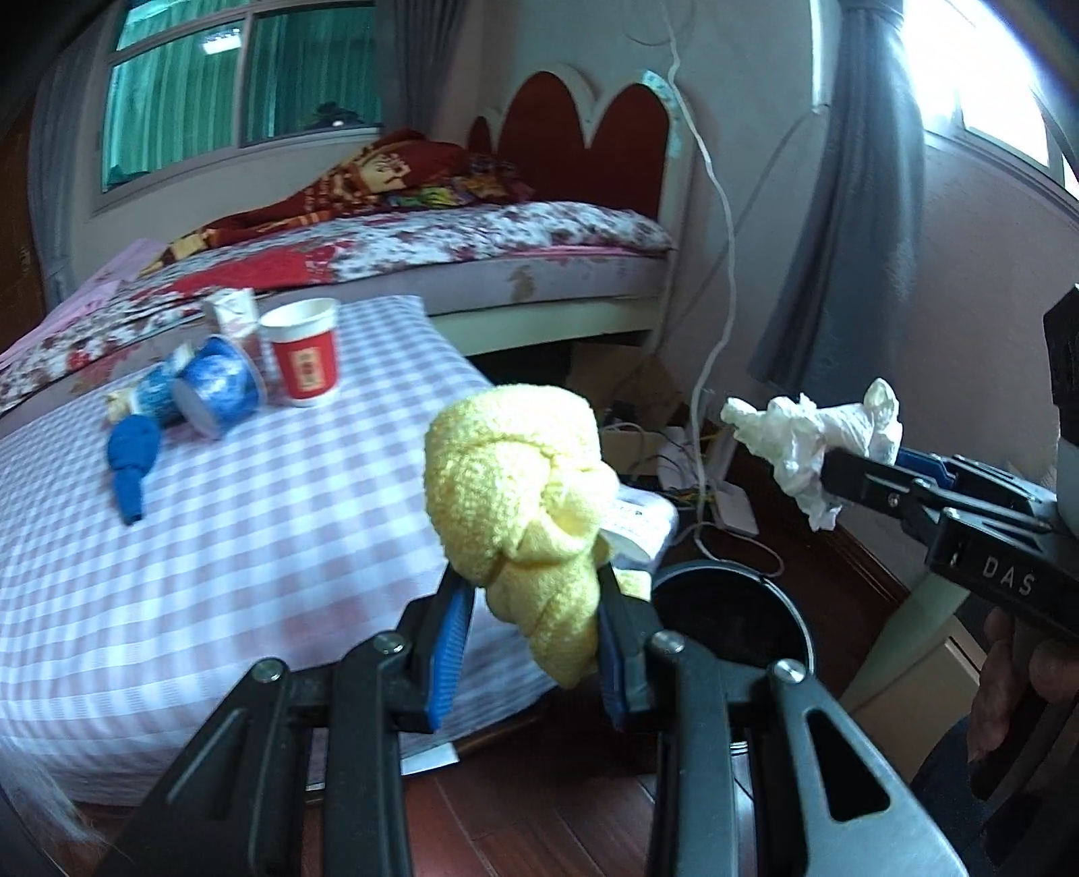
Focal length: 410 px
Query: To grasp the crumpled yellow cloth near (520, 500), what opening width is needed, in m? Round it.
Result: 0.04 m
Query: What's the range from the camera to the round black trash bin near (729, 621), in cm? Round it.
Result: 48 cm
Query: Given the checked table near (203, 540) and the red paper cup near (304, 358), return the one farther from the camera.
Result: the red paper cup
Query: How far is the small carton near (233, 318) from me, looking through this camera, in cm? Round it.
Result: 28 cm
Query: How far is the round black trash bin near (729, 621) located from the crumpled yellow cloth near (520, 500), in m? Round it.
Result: 0.52 m
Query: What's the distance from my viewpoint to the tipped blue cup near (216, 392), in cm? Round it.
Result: 26 cm
